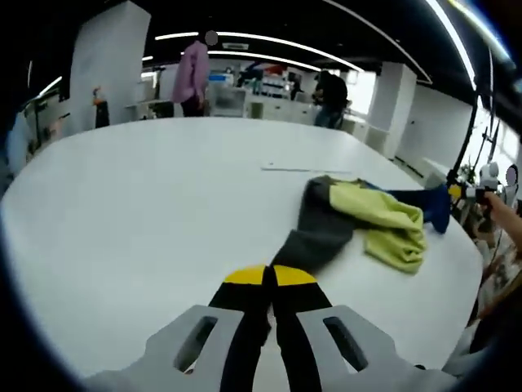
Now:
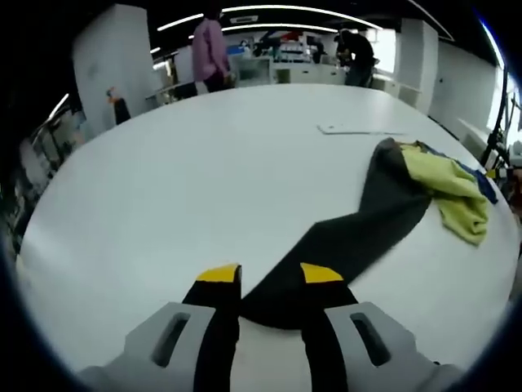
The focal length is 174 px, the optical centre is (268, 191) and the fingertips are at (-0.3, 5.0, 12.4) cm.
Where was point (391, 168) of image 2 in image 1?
[319, 201]
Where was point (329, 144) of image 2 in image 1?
[267, 180]
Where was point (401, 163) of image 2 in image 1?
[326, 197]
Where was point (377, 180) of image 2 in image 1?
[308, 213]
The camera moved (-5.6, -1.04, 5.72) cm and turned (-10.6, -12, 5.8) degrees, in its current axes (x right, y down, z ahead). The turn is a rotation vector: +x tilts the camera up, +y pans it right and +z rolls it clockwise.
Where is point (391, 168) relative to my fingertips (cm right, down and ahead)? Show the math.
Match in image 1: (319, 201)
Lens distortion: too large to triangulate
Estimated depth ~ 23.0 cm
Right of the camera ~ 20.2 cm
Down from the camera ~ -3.8 cm
Offset = (right, down, depth) - fingertips = (20.2, -3.8, 23.0) - (-0.3, 5.0, 12.4) = (20.5, -8.8, 10.6) cm
Is that point where the fingertips would close? no
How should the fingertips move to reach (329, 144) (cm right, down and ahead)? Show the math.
Match in image 1: (267, 180)
Lens distortion: too large to triangulate
Estimated depth ~ 31.3 cm
Right of the camera ~ 11.9 cm
Down from the camera ~ -9.1 cm
Offset = (right, down, depth) - fingertips = (11.9, -9.1, 31.3) - (-0.3, 5.0, 12.4) = (12.2, -14.1, 18.9) cm
Is that point where the fingertips would close? no
